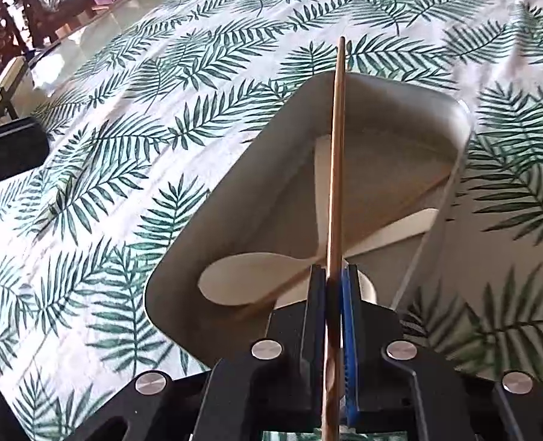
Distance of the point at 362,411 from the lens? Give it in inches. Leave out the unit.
3
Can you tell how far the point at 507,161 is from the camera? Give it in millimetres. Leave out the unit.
232
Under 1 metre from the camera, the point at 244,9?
yes
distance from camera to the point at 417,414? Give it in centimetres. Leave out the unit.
6
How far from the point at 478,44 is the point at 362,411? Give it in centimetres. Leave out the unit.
38
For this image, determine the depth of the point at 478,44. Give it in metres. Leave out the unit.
0.31
